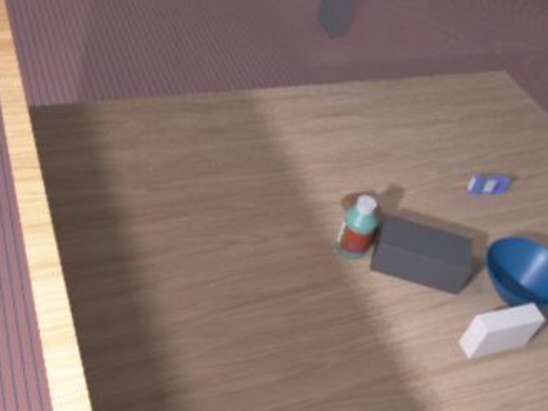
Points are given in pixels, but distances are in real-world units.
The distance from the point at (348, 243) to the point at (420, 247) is 11.4 cm.
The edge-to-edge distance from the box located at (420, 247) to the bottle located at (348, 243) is 1.1 cm.
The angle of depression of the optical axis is 43°.
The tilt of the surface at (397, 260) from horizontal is 90°.
